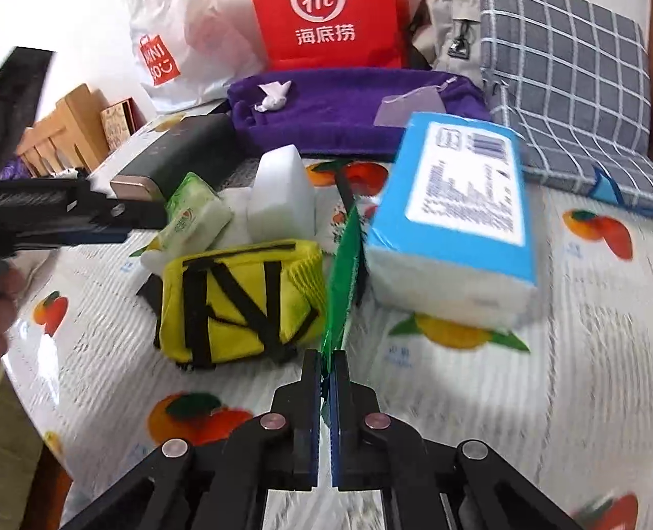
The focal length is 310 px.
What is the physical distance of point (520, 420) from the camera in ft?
0.432

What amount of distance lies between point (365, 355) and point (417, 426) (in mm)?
51

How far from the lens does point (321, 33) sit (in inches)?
15.39

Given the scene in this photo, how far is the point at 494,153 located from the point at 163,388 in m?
0.275

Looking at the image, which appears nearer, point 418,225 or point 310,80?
point 418,225

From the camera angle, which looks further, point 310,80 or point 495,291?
point 310,80

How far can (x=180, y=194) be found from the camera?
0.750 ft

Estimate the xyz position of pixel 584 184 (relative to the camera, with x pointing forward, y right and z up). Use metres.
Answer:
(0.216, 0.245, 0.080)

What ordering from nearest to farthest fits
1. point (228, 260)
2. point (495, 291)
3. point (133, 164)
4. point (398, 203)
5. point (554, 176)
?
point (495, 291)
point (398, 203)
point (228, 260)
point (554, 176)
point (133, 164)

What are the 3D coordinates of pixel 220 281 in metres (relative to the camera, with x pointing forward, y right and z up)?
(0.181, -0.064, -0.010)

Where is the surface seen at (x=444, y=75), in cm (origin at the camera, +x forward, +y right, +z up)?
(35.6, 16.4, 26.6)

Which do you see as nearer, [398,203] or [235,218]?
[398,203]

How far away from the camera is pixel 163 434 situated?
155 millimetres

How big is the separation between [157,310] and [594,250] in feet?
1.169

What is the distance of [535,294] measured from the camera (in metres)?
0.178

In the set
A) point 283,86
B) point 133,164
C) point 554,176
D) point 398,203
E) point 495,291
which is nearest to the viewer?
point 495,291

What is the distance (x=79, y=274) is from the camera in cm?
26.4

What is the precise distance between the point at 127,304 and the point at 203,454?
21.3cm

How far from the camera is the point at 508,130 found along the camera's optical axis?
0.205 meters

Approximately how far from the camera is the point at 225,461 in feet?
0.184

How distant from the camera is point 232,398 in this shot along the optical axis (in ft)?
0.551

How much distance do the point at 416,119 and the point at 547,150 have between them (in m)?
0.147

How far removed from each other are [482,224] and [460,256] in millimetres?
26
